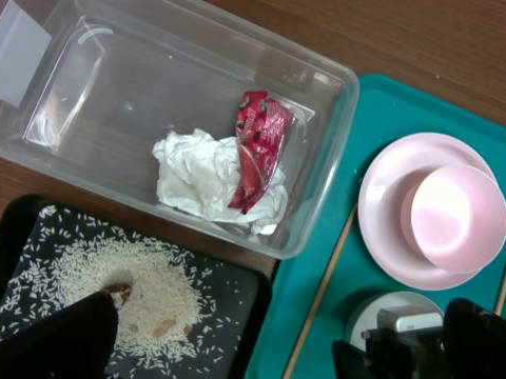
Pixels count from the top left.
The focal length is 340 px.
my fingertips and the red wrapper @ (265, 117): how far apart? Measure in centimeters. Use a full sentence.
The distance separating the red wrapper from the fingertips is 28.6 cm.

So is the black tray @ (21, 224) left of the fingers, or right of them? Use a full sentence.
Relative to my fingers, the black tray is on my left.

Camera distance of the black tray? Measure in centimeters. Tell me briefly.
The black tray is at a depth of 35.2 cm.

